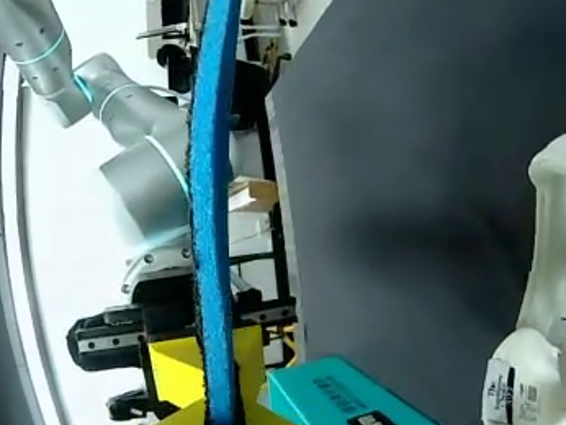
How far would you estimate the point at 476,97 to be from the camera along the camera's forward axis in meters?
0.312

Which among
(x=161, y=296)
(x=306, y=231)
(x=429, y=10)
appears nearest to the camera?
(x=161, y=296)

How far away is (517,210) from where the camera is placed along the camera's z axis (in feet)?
0.922

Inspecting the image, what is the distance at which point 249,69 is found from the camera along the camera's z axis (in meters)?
2.439

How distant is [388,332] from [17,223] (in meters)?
3.241

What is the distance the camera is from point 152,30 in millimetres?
2868

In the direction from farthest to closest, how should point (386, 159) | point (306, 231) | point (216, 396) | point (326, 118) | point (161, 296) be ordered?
point (306, 231) → point (326, 118) → point (386, 159) → point (161, 296) → point (216, 396)

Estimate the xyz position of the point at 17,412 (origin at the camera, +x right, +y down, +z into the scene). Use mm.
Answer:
(-2455, 1814, 2102)

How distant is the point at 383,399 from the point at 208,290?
513mm

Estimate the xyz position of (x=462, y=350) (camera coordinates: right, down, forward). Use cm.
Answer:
(22.2, 15.2, 35.1)

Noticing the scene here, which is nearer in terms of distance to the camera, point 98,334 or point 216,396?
point 216,396

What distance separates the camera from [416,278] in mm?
443

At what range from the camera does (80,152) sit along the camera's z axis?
9.400 feet

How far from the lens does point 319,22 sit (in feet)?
1.990

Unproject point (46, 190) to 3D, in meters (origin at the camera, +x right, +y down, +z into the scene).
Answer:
(-2.223, -0.296, 2.748)

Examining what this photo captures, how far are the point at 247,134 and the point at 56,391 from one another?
325.0cm

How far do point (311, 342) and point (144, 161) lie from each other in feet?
2.121

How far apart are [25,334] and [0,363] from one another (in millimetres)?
448

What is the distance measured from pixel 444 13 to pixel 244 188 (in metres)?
2.365

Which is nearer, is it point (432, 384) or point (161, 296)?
point (161, 296)

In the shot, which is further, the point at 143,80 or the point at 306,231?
the point at 143,80

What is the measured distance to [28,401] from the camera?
210.9cm

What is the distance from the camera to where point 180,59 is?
6.672 feet
